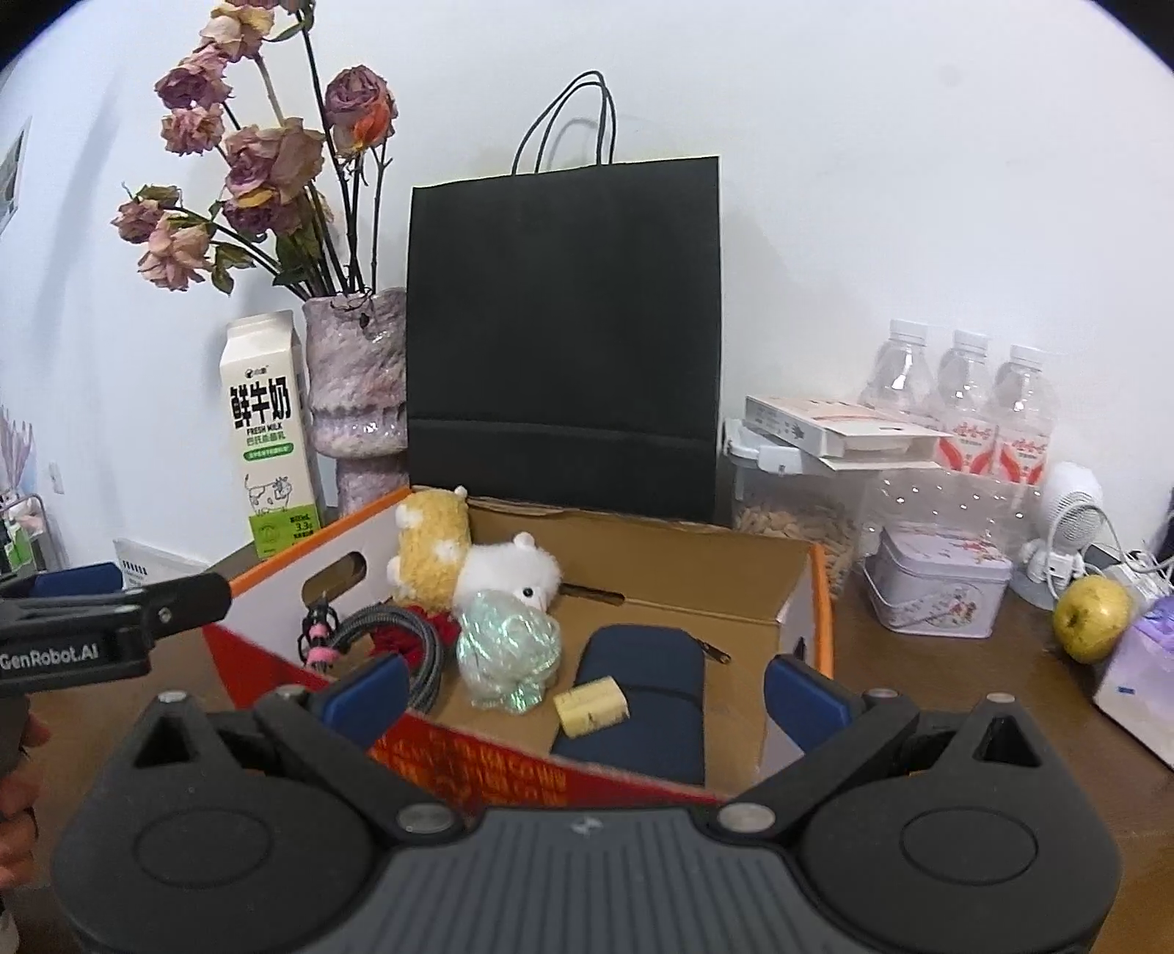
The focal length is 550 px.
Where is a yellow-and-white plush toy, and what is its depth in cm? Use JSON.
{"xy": [470, 558], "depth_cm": 36.2}
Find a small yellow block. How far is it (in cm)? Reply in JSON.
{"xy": [591, 705], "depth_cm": 24.3}
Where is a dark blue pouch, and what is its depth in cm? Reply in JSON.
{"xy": [645, 682], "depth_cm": 27.3}
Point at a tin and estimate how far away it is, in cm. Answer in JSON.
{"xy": [940, 580], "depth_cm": 33.2}
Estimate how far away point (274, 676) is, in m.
0.23
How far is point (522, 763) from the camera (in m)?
0.18
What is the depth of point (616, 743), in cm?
23.5
